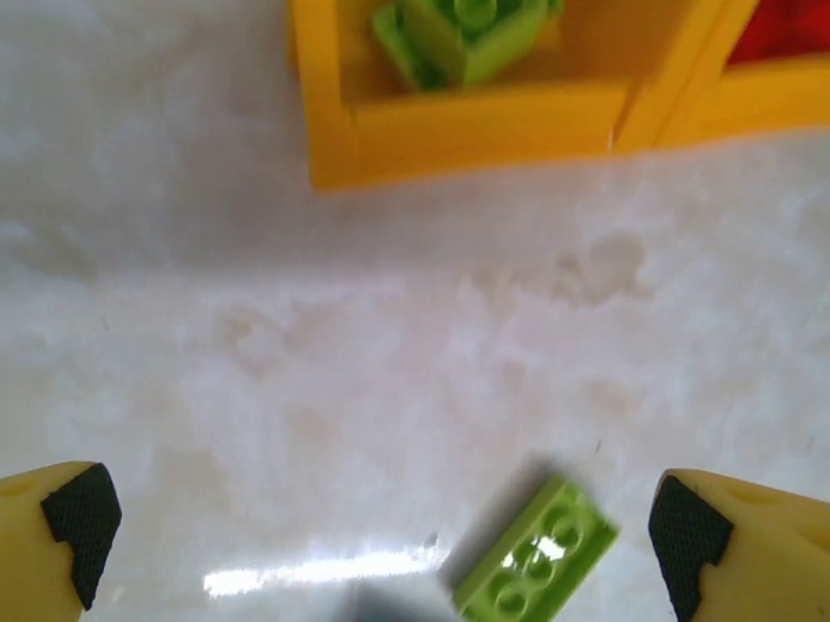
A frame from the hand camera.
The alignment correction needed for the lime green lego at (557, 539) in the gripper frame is 6.8 centimeters right and 10.3 centimeters down.
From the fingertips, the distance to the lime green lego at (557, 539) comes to 14.5 centimeters.
